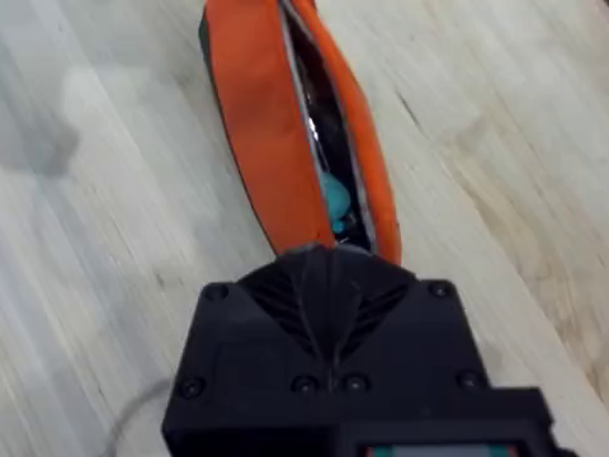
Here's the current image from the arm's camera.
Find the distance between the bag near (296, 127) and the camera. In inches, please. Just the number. 9.6
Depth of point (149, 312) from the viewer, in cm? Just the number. 30.6
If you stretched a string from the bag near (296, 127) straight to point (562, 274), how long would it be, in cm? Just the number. 21.3
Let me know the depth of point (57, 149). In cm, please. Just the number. 32.6
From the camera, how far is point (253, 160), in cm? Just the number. 27.3
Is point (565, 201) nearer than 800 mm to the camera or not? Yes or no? yes
